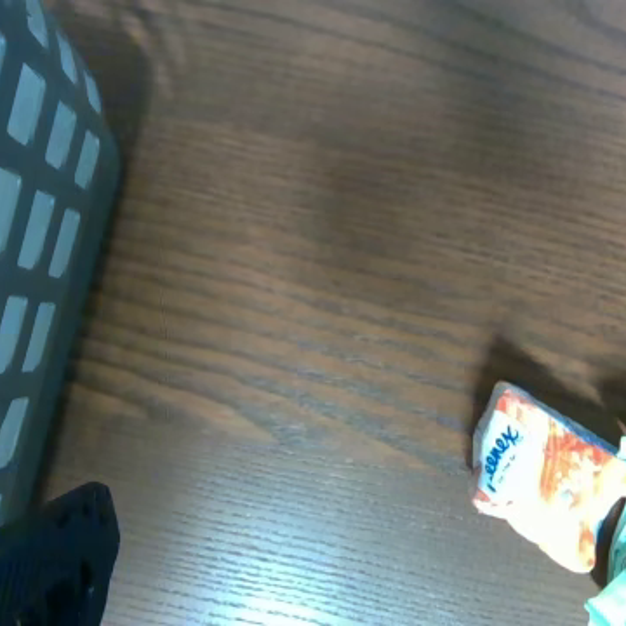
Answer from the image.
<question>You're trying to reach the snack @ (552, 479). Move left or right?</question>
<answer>right</answer>
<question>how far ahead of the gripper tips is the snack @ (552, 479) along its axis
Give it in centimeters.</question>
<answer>9.5 cm</answer>
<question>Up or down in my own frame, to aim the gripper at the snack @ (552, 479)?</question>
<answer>down</answer>
